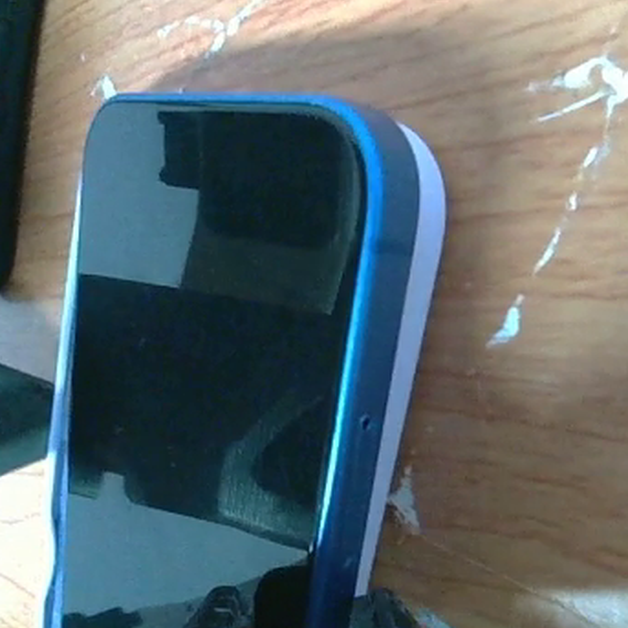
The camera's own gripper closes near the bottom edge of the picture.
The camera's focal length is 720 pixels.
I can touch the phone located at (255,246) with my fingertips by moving 0.2 in to the left, 1.8 in up and 0.5 in forward.
